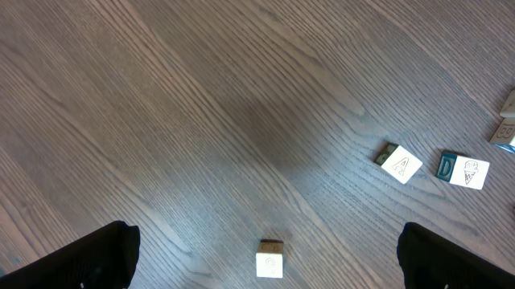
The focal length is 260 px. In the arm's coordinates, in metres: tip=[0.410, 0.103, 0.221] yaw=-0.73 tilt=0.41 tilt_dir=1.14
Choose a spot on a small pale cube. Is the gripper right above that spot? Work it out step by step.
Small pale cube: at (269, 255)
Spot straight below the gripper: (281, 160)
Error right in the picture: about -0.012 m
Error up in the picture: about -0.108 m
Picture right, in the arm's axes = (cos(yaw), sin(yaw)) = (cos(-0.73), sin(-0.73)) = (0.745, -0.667)
Picture up, in the arm's axes = (-sin(yaw), cos(yaw)) = (0.667, 0.745)
Move = error right * picture right + error up * picture up = -0.012 * (0.745, -0.667) + (-0.108) * (0.667, 0.745) = (-0.081, -0.072) m
Goal = tip + move = (0.410, 0.103) + (-0.081, -0.072) = (0.329, 0.031) m
Length of the move = sqrt((-0.081)^2 + (-0.072)^2) = 0.108 m
Lined up (within 0.02 m)? 0.108 >= 0.02, so no
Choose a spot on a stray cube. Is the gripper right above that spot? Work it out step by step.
Stray cube: at (397, 161)
Spot straight below the gripper: (281, 160)
Error right in the picture: about 0.122 m
Error up in the picture: about 0.006 m
Picture right, in the arm's axes = (cos(yaw), sin(yaw)) = (cos(-0.73), sin(-0.73)) = (0.745, -0.667)
Picture up, in the arm's axes = (-sin(yaw), cos(yaw)) = (0.667, 0.745)
Move = error right * picture right + error up * picture up = 0.122 * (0.745, -0.667) + 0.006 * (0.667, 0.745) = (0.095, -0.077) m
Goal = tip + move = (0.410, 0.103) + (0.095, -0.077) = (0.505, 0.026) m
Length of the move = sqrt(0.095^2 + (-0.077)^2) = 0.122 m
Lined up (within 0.02 m)? 0.122 >= 0.02, so no
